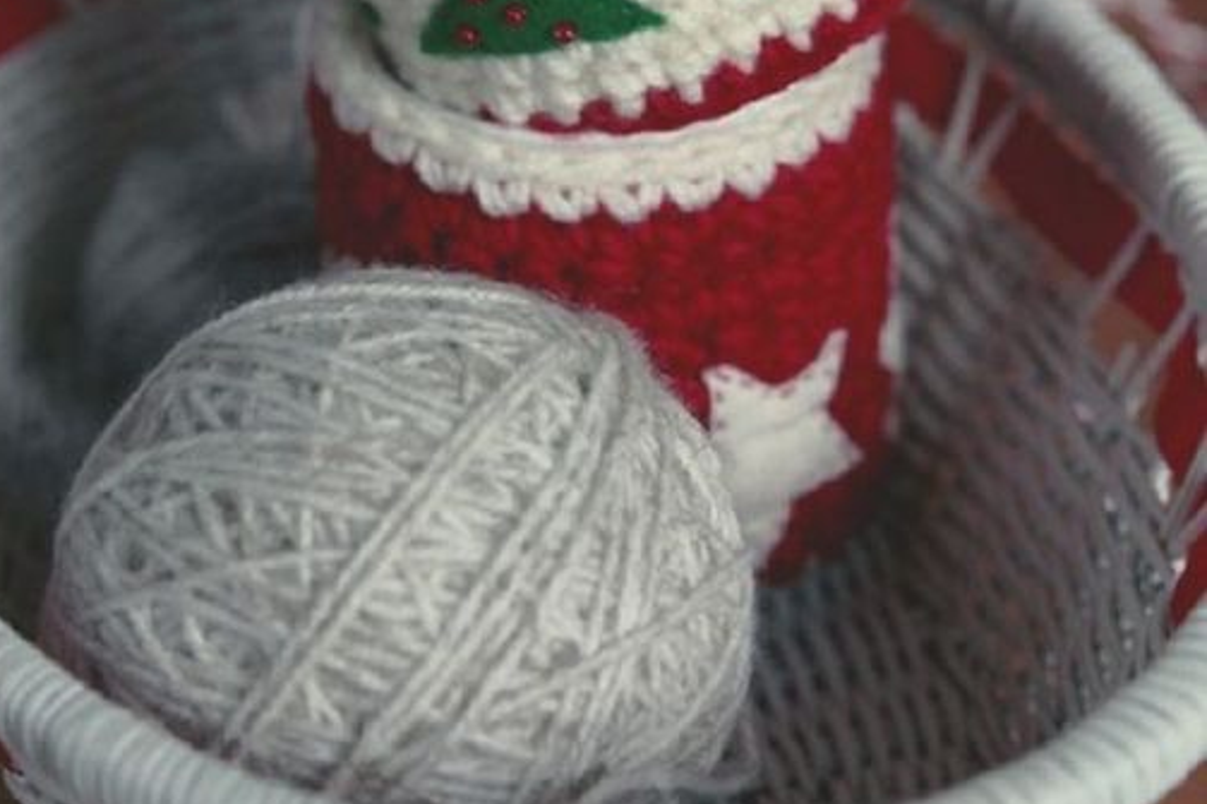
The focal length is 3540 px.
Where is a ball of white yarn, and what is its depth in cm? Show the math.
Pixel: (413, 555)
Endpoints: (77, 478), (749, 632)
Apparent size = sqrt((749 - 77)^2 + (632 - 478)^2) = 689 px
Real size: about 9.7 cm
Depth = focal length * real size / apparent size = 3540 * 9.7 / 689 = 49.8 cm
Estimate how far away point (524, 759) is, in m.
0.489
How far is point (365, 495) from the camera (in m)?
0.492
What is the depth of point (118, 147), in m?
0.690
